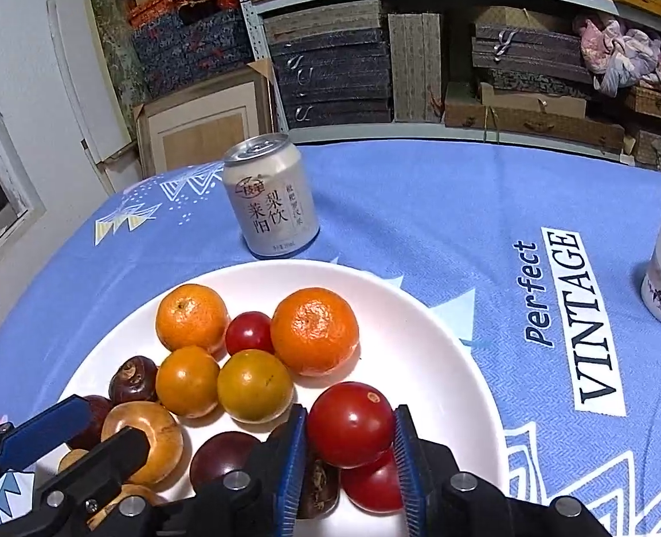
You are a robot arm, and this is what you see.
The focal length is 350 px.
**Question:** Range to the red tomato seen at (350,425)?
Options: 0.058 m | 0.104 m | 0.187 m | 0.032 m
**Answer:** 0.104 m

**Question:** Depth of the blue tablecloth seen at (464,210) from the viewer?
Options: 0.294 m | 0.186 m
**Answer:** 0.294 m

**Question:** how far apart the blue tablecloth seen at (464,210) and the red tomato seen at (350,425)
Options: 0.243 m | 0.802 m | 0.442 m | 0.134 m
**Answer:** 0.243 m

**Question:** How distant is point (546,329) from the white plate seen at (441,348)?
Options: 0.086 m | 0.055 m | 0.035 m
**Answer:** 0.086 m

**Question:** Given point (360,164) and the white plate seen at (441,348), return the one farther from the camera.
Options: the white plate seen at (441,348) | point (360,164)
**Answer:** point (360,164)

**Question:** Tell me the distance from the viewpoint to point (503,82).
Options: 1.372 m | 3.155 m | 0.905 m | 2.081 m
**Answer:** 0.905 m

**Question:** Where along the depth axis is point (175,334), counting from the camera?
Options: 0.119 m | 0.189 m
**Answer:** 0.189 m

